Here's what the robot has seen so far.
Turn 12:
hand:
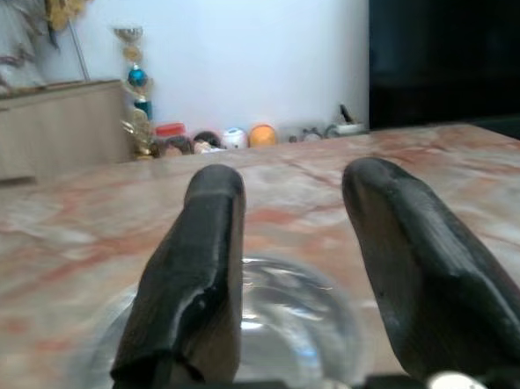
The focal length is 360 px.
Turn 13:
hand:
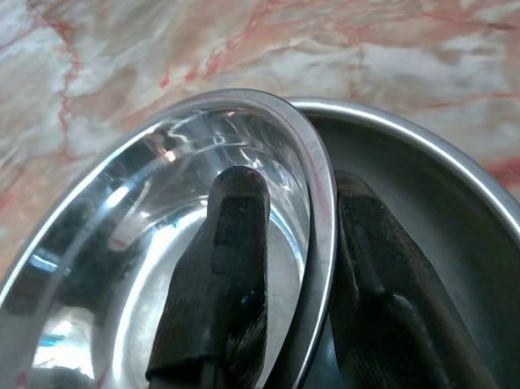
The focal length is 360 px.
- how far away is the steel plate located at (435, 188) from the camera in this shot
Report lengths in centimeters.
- 11.8cm
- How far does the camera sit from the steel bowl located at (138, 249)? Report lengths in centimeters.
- 16.8cm
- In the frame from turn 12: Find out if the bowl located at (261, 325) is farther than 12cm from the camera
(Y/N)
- Y
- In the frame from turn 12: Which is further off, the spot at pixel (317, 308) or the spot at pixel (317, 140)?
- the spot at pixel (317, 140)
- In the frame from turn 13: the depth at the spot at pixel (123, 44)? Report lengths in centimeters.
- 33.6cm
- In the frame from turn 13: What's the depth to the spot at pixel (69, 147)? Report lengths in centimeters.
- 28.1cm
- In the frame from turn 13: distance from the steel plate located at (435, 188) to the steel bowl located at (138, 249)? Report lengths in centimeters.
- 12.9cm
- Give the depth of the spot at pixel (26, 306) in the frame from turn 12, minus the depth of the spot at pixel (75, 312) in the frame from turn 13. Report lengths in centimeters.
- 17.0cm
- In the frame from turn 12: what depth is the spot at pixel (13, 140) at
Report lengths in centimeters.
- 80.8cm
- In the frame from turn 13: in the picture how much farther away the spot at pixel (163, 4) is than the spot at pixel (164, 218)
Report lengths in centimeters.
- 17.9cm
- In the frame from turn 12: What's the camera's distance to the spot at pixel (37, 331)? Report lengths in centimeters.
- 28.8cm
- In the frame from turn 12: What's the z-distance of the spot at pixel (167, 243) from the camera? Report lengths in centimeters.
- 6.7cm
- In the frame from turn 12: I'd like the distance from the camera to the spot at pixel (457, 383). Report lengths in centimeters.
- 5.5cm
